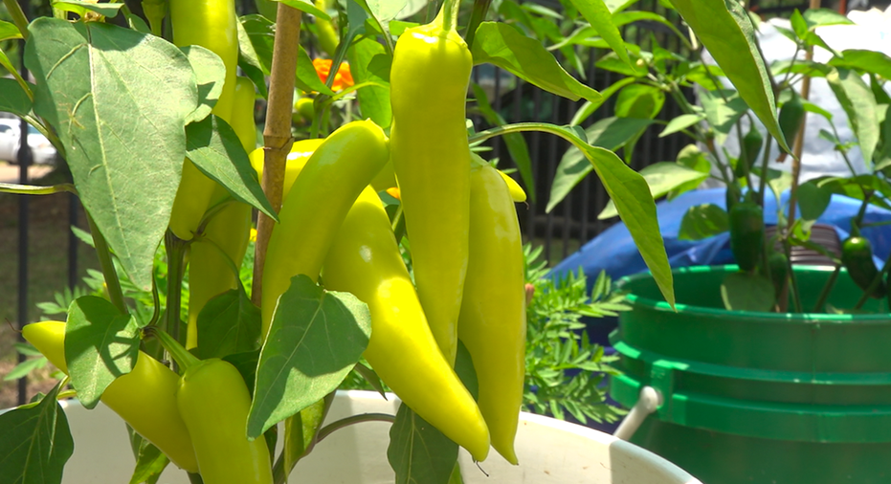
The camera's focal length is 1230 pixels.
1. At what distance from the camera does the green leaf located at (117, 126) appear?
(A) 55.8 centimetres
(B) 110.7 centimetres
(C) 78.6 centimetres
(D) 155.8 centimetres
A
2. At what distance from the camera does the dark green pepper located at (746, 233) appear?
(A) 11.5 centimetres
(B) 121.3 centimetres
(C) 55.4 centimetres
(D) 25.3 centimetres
B
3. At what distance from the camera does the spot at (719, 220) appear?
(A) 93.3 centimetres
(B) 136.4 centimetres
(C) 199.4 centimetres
B
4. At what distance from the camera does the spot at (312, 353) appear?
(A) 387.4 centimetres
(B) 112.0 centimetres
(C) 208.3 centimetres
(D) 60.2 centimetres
D
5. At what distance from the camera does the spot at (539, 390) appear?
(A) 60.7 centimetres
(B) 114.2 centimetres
B
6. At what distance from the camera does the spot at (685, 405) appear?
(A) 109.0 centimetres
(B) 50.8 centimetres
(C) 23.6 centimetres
A
